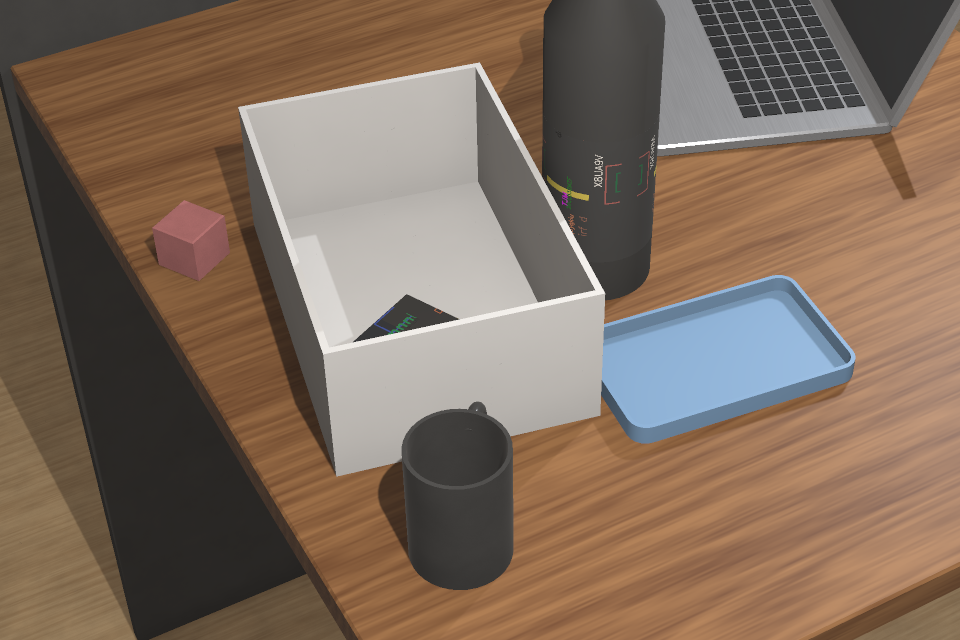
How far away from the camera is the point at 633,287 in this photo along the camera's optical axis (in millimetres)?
1376

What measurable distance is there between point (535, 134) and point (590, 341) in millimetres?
364

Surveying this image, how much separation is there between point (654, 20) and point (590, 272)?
18.6 cm

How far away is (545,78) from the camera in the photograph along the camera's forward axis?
126.9cm

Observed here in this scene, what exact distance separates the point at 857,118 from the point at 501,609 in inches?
24.40

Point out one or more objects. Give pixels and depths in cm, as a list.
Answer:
- tray (719, 358): 131.6 cm

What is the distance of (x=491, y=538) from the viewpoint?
1.13m

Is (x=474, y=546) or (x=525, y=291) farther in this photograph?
(x=525, y=291)

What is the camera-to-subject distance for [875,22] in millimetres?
1570

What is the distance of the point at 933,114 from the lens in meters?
1.55

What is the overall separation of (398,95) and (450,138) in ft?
0.22

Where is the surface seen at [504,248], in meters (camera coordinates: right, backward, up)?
(0.020, -1.417, 0.059)

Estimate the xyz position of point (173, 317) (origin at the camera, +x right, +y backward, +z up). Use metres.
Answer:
(-0.242, -1.366, 0.002)

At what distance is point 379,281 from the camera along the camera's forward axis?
138.9 centimetres

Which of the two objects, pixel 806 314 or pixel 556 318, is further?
pixel 806 314

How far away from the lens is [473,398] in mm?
1226

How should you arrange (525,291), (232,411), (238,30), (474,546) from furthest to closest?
(238,30), (525,291), (232,411), (474,546)

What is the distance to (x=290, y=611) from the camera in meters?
2.25
